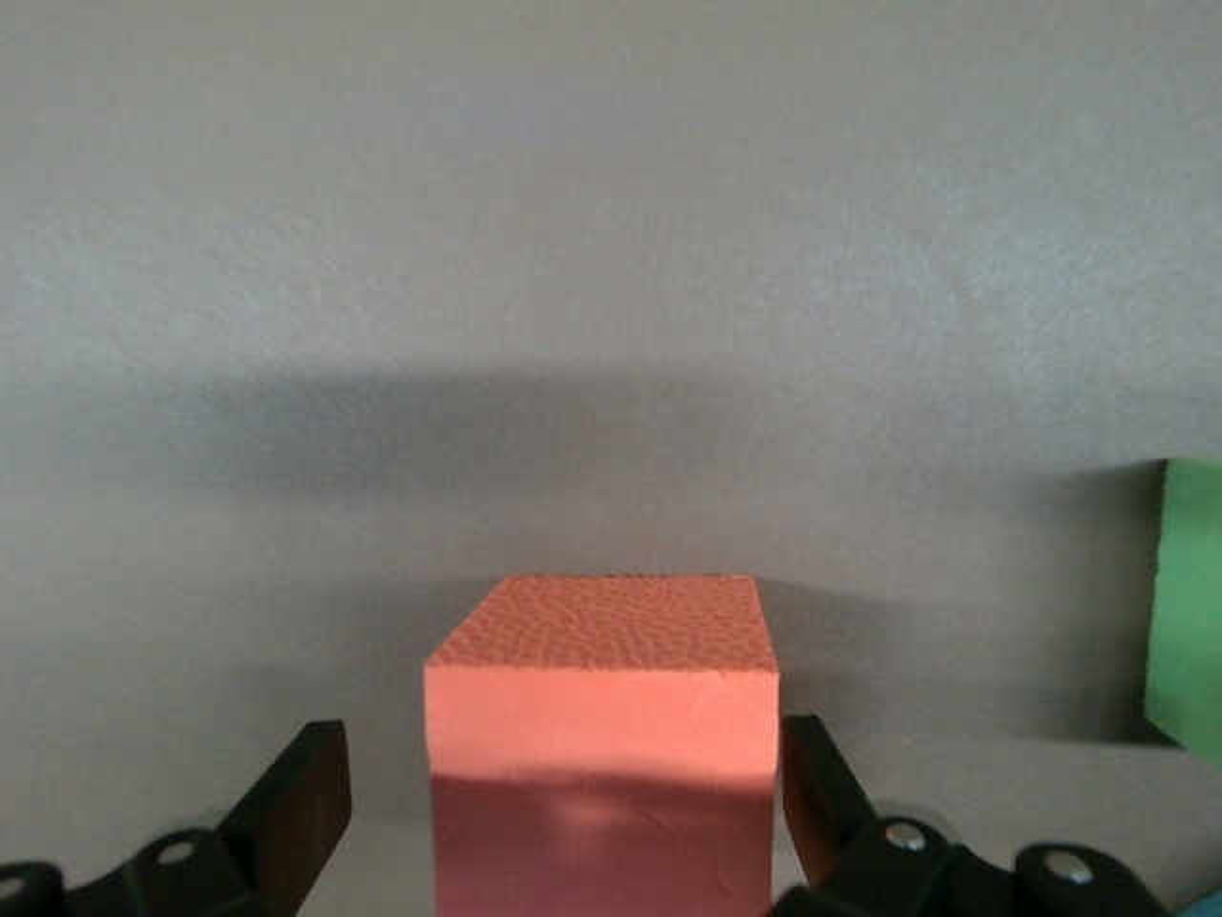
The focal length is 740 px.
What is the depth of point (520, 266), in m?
0.169
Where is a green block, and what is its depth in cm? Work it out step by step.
Pixel: (1186, 635)
Edge pixels: (1183, 461), (1183, 746)
Size in the image = 746 - 461 = 285 px
True size ≈ 5.9 cm
Distance from the camera = focal length × true size / size in the image = 740 × 5.9 / 285 = 15.3 cm
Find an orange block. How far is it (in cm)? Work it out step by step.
Pixel: (600, 707)
Edge pixels: (428, 746), (776, 746)
Size in the image = 776 - 428 = 348 px
True size ≈ 5.5 cm
Distance from the camera = focal length × true size / size in the image = 740 × 5.5 / 348 = 11.7 cm
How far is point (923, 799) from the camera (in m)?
0.174
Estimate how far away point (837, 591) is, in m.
0.171
